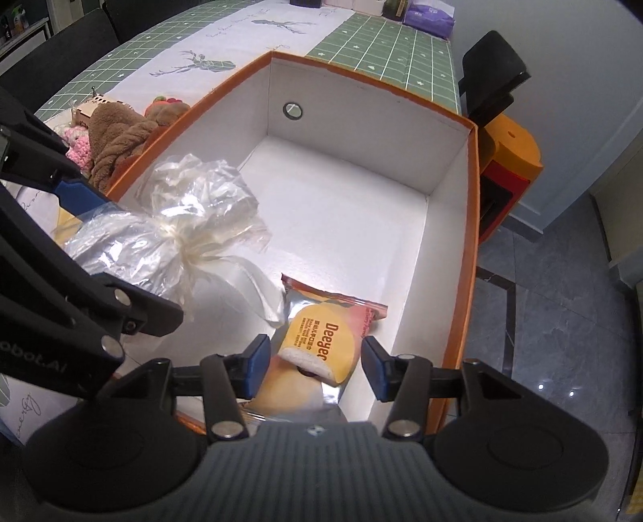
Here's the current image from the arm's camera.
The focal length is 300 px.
depth at the point at <330, 117>: 28.9 centimeters
depth of the point at <423, 88>: 46.1 centimeters
the point at <423, 88> / the point at <419, 221> distance: 33.5 centimeters
camera depth of the point at <535, 290>: 122.5 centimeters
